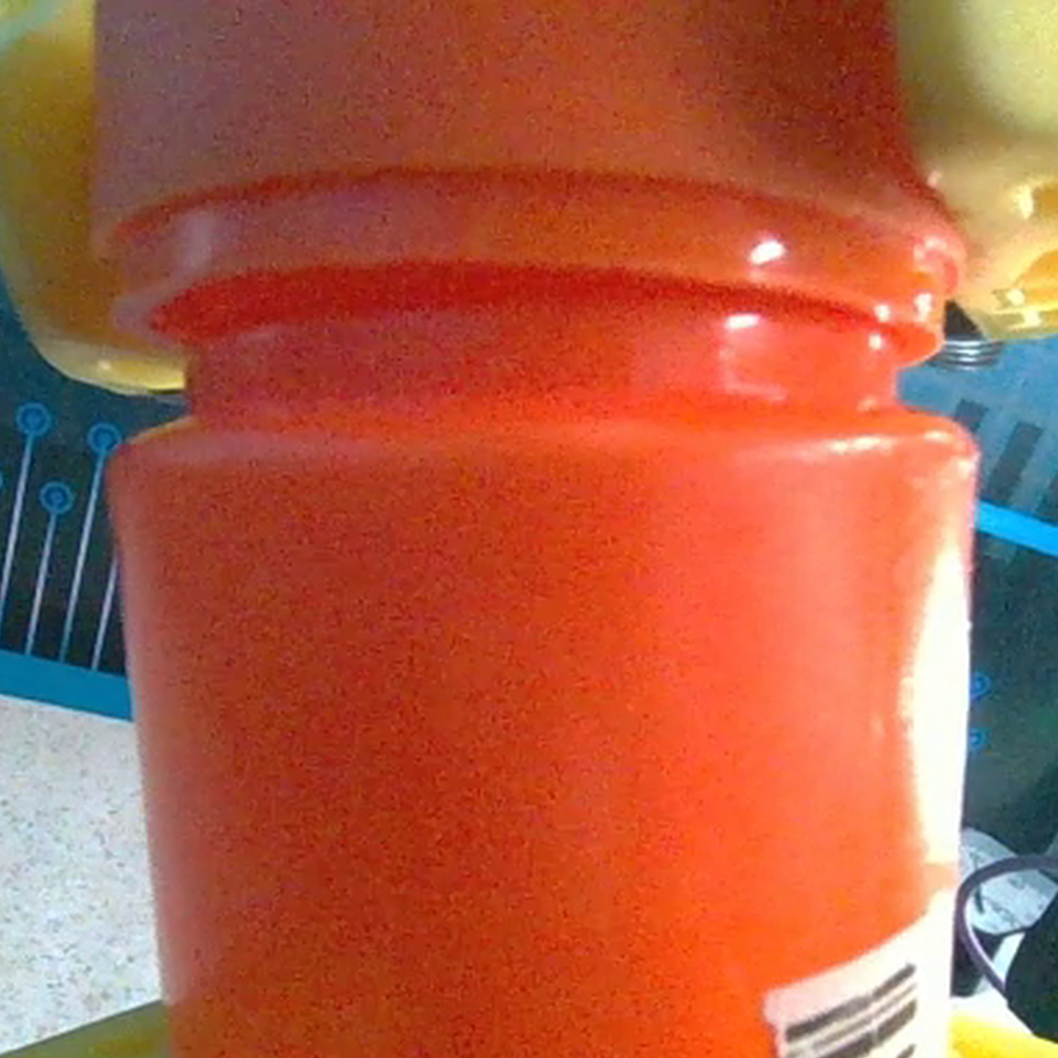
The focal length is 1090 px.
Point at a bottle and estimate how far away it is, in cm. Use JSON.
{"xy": [492, 917], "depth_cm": 5.2}
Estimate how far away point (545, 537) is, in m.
0.049
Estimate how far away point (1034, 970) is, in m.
0.434
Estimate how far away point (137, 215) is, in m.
0.053
